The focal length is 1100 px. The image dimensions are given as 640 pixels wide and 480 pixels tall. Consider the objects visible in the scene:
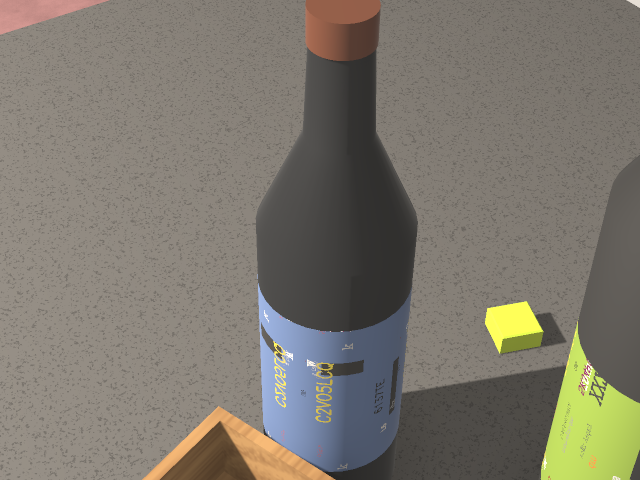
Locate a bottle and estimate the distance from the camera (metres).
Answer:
(336, 263), 0.485 metres

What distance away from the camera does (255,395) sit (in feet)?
2.215

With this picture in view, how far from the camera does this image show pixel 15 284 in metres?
0.743

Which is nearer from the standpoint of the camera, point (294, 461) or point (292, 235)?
point (292, 235)

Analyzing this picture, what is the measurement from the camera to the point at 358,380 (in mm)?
538

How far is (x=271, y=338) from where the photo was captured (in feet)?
1.767

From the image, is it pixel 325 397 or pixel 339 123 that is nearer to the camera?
pixel 339 123

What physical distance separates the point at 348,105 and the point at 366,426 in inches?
7.48

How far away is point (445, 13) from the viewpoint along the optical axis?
1005 mm

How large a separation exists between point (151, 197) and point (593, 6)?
18.40 inches

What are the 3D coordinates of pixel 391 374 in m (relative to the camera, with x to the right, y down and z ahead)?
(0.036, 0.068, 0.553)

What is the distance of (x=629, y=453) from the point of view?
1.636 feet

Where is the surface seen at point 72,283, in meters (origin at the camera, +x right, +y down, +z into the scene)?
(-0.167, 0.029, 0.744)

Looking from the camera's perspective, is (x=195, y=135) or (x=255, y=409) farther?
(x=195, y=135)

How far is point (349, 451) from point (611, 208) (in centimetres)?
20.4

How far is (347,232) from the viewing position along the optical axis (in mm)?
481

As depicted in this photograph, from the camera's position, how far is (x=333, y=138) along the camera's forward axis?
1.521ft

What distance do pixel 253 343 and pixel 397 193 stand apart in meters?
0.243
